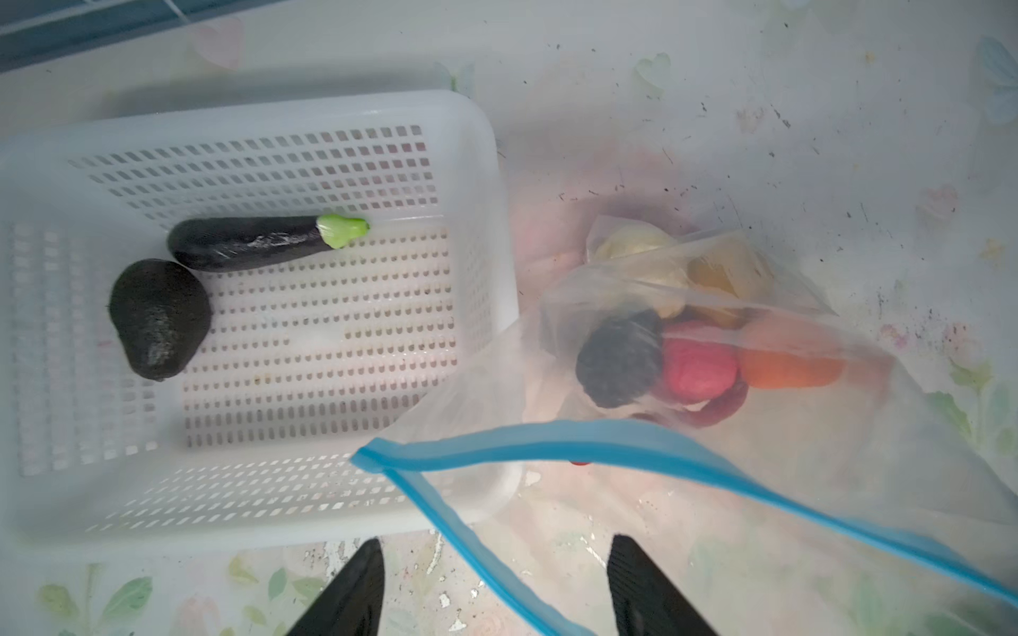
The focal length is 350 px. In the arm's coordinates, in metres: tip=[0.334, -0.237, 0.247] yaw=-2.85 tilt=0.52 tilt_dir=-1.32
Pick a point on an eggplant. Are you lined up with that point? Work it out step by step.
Eggplant: pixel (248, 243)
Going straight down, the gripper lands at: (485, 421)
Gap right in the picture ≈ -0.198 m
Gap up in the picture ≈ 0.144 m
Picture right, in the arm's axes = (cos(yaw), sin(yaw)) = (cos(-2.85), sin(-2.85)) = (-0.958, -0.287)
Picture up, in the arm's axes = (-sin(yaw), cos(yaw)) = (0.287, -0.958)
Move = gap right · picture right + gap up · picture up = -0.198 · (-0.958, -0.287) + 0.144 · (0.287, -0.958) = (0.231, -0.081) m
New position = tip + move = (0.334, -0.237) + (0.231, -0.081) = (0.565, -0.318) m
Distance to move = √(0.231² + (-0.081)²) = 0.245 m
Lined up (within 0.02 m)? 0.245 ≥ 0.02, so no
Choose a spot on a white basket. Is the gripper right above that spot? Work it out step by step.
White basket: pixel (484, 165)
Going straight down, the gripper lands at: (485, 421)
Gap right in the picture ≈ -0.002 m
Gap up in the picture ≈ 0.170 m
Picture right, in the arm's axes = (cos(yaw), sin(yaw)) = (cos(-2.85), sin(-2.85)) = (-0.958, -0.287)
Picture up, in the arm's axes = (-sin(yaw), cos(yaw)) = (0.287, -0.958)
Move = gap right · picture right + gap up · picture up = -0.002 · (-0.958, -0.287) + 0.170 · (0.287, -0.958) = (0.051, -0.162) m
New position = tip + move = (0.334, -0.237) + (0.051, -0.162) = (0.385, -0.399) m
Distance to move = √(0.051² + (-0.162)²) = 0.170 m
Lined up (within 0.02 m)? 0.170 ≥ 0.02, so no
